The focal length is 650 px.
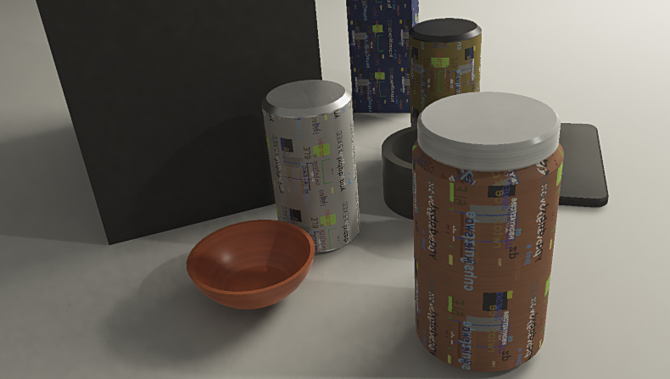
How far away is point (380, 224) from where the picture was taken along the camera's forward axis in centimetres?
54.1

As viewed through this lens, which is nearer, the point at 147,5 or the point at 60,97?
the point at 147,5

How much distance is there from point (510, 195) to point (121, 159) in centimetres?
32.2

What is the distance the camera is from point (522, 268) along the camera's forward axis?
34.8 cm

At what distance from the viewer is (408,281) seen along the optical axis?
471 millimetres

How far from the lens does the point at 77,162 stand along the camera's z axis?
692 millimetres

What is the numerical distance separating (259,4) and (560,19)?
2.185 feet

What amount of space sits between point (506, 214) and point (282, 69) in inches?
10.37

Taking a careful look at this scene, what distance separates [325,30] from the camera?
1.06 metres

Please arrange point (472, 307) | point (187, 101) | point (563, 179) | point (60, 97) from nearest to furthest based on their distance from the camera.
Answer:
point (472, 307) < point (187, 101) < point (563, 179) < point (60, 97)

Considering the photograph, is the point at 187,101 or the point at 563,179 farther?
the point at 563,179

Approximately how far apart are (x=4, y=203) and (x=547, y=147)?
51.9cm

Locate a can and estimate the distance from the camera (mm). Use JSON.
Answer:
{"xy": [314, 160], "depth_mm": 466}

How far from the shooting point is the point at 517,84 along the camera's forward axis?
31.07 inches

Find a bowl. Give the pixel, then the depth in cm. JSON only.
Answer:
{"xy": [251, 263], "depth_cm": 49.6}

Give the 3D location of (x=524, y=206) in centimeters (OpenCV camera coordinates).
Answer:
(9.5, 0.9, 32.8)

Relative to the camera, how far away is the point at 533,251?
34.6 centimetres

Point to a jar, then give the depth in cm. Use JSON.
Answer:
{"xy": [484, 226], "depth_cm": 33.3}

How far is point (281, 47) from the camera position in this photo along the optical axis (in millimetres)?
521

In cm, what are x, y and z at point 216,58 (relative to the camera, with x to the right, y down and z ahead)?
(-9.2, -10.2, 50.7)
